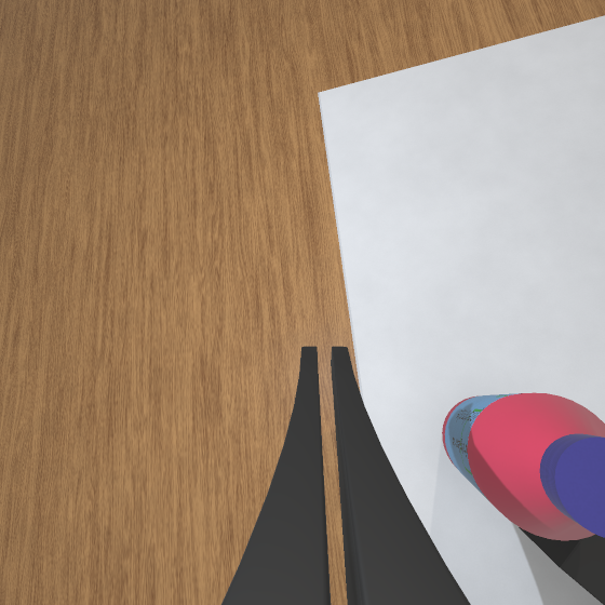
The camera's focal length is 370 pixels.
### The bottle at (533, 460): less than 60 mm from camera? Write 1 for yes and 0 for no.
0

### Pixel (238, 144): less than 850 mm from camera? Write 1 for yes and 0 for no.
0

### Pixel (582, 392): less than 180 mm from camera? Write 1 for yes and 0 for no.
0

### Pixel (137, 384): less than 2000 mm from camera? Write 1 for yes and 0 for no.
1

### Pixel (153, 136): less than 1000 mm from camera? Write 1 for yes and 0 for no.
0

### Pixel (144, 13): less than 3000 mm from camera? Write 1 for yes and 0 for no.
1

